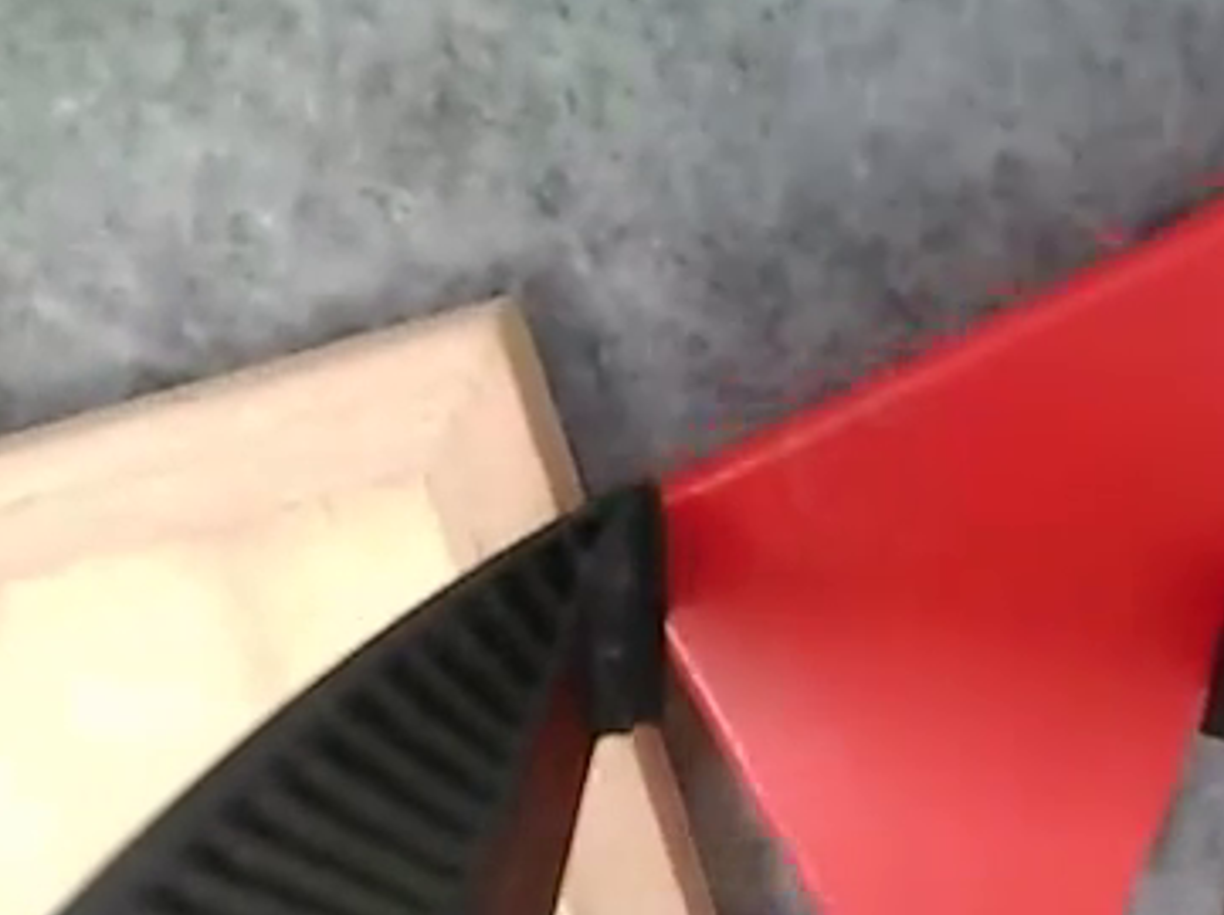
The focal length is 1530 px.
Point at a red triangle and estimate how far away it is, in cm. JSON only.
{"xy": [951, 591], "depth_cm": 12.0}
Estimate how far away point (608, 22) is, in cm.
12.1
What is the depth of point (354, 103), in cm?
12.3
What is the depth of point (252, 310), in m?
0.127
